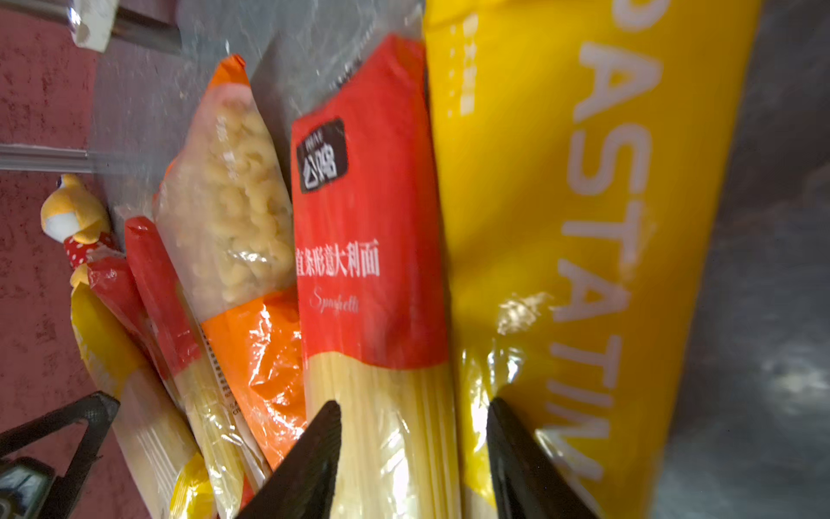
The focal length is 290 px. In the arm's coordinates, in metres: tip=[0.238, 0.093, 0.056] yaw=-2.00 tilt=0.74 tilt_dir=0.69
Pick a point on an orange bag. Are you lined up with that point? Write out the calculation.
Orange bag: at (223, 204)
Where the gripper would land if lowered vertically: (420, 406)
Error right in the picture ≈ -0.138 m
Error up in the picture ≈ 0.062 m
Picture right, in the arm's axes = (cos(yaw), sin(yaw)) = (cos(-2.00), sin(-2.00)) = (-0.416, -0.909)
Picture up, in the arm's axes = (-sin(yaw), cos(yaw)) = (0.909, -0.416)
Move = error right × picture right + error up × picture up = -0.138 × (-0.416, -0.909) + 0.062 × (0.909, -0.416) = (0.114, 0.100) m
New position = tip + move = (0.238, 0.093) + (0.114, 0.100) = (0.352, 0.193) m
Distance to move = √(0.114² + 0.100²) = 0.152 m
Lined up (within 0.02 m)? 0.152 ≥ 0.02, so no
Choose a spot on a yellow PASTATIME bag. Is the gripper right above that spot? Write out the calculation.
Yellow PASTATIME bag: at (586, 96)
Where the gripper would land if lowered vertically: (420, 406)
Error right in the picture ≈ 0.040 m
Error up in the picture ≈ 0.089 m
Picture right, in the arm's axes = (cos(yaw), sin(yaw)) = (cos(-2.00), sin(-2.00)) = (-0.416, -0.909)
Picture up, in the arm's axes = (-sin(yaw), cos(yaw)) = (0.909, -0.416)
Move = error right × picture right + error up × picture up = 0.040 × (-0.416, -0.909) + 0.089 × (0.909, -0.416) = (0.064, -0.073) m
New position = tip + move = (0.238, 0.093) + (0.064, -0.073) = (0.302, 0.020) m
Distance to move = √(0.064² + (-0.073)²) = 0.097 m
Lined up (within 0.02 m)? 0.097 ≥ 0.02, so no
